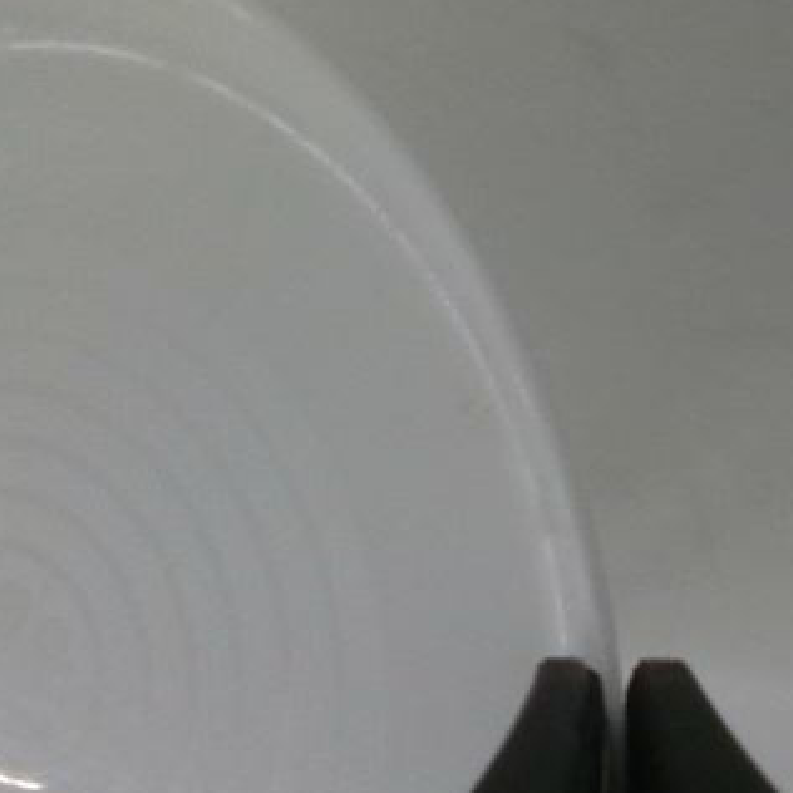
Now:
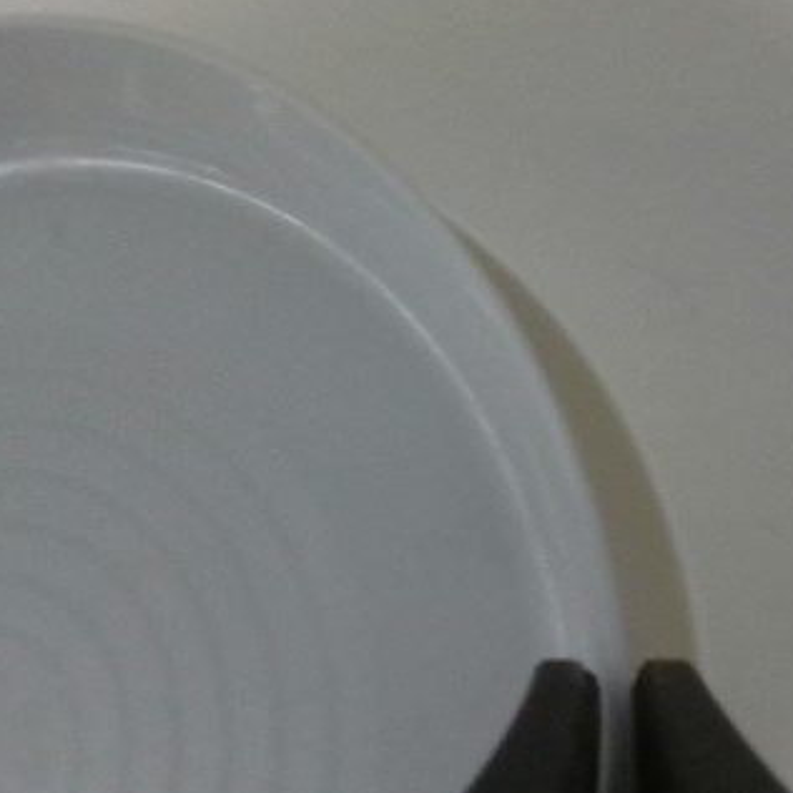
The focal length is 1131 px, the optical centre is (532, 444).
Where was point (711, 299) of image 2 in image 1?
[424, 80]
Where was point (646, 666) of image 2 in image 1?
on the gripper
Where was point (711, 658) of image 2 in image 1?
[461, 314]
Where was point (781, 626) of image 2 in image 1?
[501, 283]
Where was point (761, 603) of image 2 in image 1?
[487, 271]
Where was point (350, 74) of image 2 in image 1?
out of view
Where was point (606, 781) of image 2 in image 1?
on the gripper
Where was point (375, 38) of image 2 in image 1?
out of view
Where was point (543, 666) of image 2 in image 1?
on the gripper
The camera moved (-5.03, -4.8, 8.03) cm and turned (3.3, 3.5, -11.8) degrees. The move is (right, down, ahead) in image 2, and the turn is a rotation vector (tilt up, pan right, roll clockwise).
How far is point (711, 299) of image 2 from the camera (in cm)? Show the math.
In image 1: (424, 80)
Lens distortion: small
Without the rotation = (424, 80) rotated by (-3.3, -3.5, 11.8) degrees = (426, 127)
Disparity in x = 426 - 711 = -285 px
Pixels from centre = 426 - 532 = -106 px
Depth = (focal length * move right - pixels from centre * move ahead) / disparity = (1131 * (-5.03) - (-106) * 8.03) / (-285) = (-5688.93 - (-851.18)) / (-285) = -4837.75 / (-285) = 17.0 cm
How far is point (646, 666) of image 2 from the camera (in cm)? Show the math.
In image 1: it moves with the camera, so can't triangulate
Depth by eye ~ 11.7 cm
